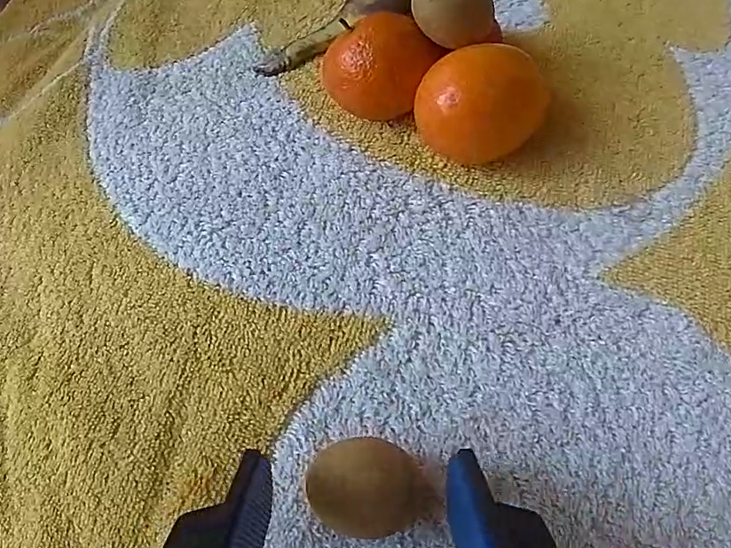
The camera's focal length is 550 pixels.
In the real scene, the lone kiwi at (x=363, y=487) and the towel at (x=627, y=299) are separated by 9.2 centimetres, point to point.
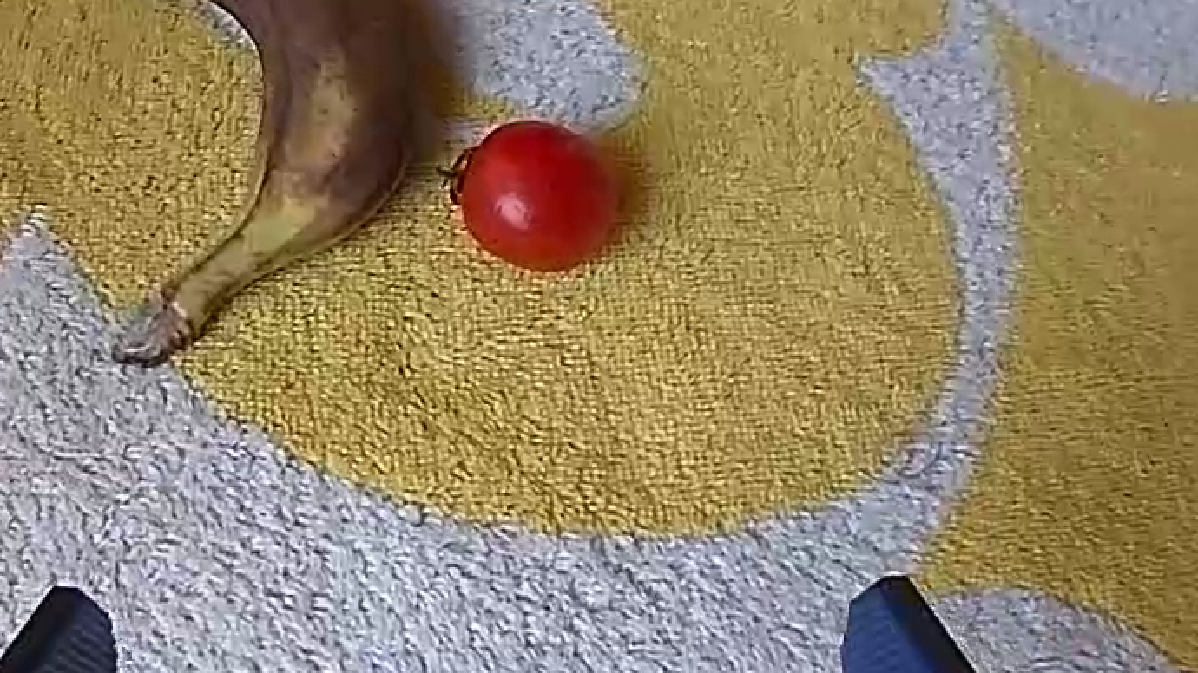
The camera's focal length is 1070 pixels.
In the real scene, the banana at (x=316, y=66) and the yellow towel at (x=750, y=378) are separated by 10.6 centimetres, point to point.
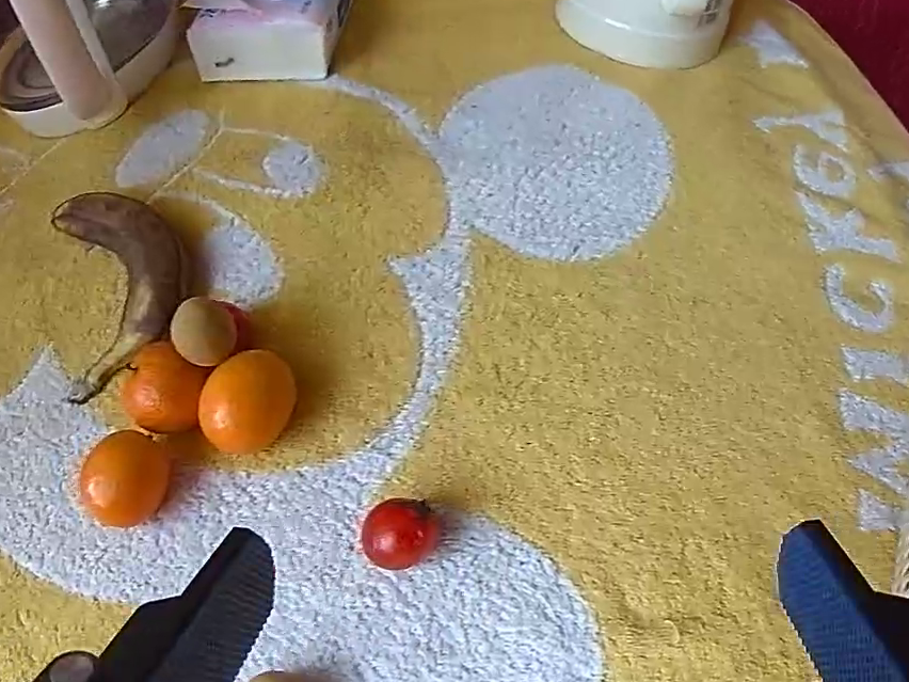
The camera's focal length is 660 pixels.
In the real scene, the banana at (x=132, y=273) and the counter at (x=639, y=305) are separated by 24.9 centimetres, point to point.
